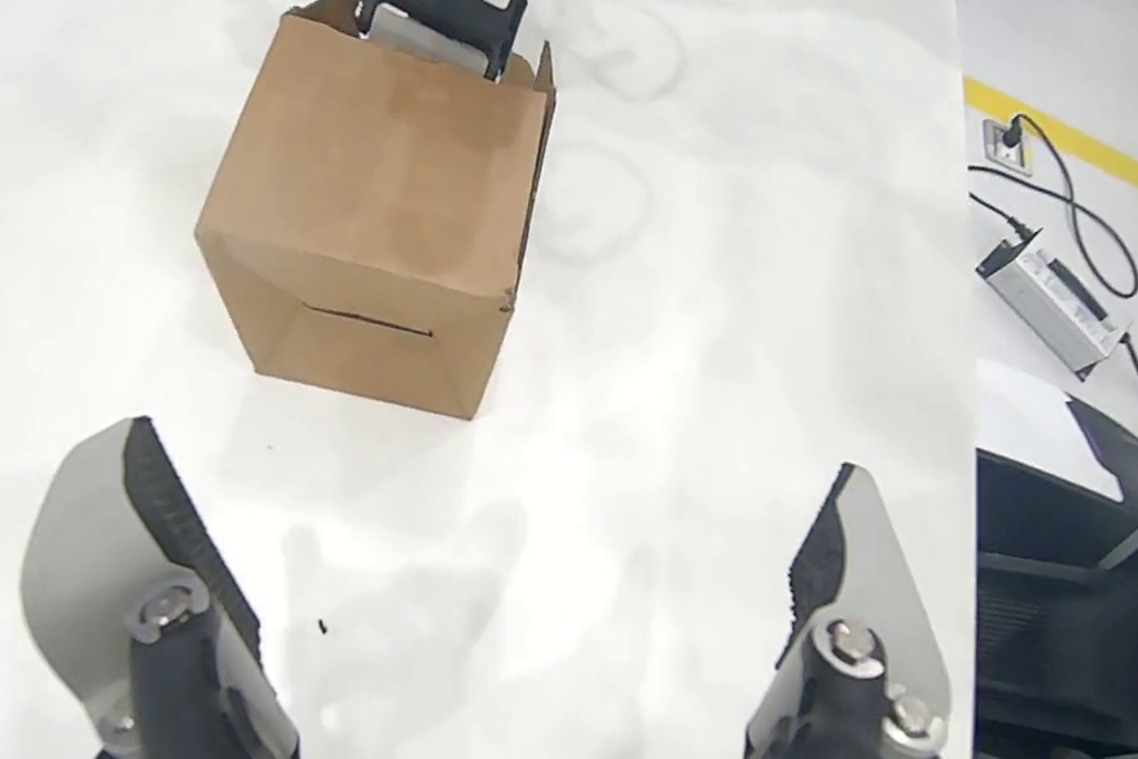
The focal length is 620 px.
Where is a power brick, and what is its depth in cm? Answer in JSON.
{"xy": [1049, 307], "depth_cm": 114.4}
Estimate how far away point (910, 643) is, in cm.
8.8
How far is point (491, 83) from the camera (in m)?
0.182
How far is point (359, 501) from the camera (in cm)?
21.2
